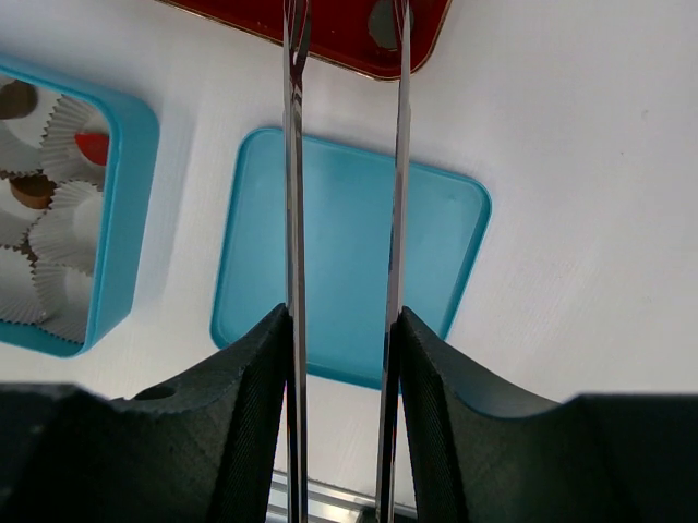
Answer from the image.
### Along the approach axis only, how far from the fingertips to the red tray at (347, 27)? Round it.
21 centimeters.

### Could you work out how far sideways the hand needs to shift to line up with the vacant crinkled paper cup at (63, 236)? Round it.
21 centimeters left.

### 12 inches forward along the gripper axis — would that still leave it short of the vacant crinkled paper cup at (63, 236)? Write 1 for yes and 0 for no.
0

